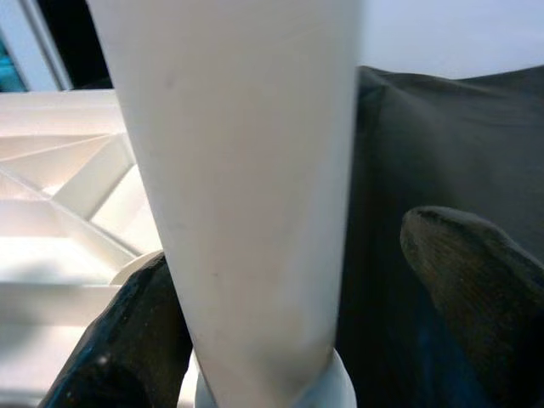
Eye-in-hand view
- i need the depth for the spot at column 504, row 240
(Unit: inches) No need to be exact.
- 3 in
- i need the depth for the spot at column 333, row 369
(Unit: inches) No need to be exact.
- 3 in
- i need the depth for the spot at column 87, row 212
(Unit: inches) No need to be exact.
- 10 in
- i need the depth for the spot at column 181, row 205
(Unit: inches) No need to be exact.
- 2 in
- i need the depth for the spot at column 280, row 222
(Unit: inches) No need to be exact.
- 2 in
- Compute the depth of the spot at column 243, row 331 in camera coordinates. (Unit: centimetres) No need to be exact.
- 6 cm
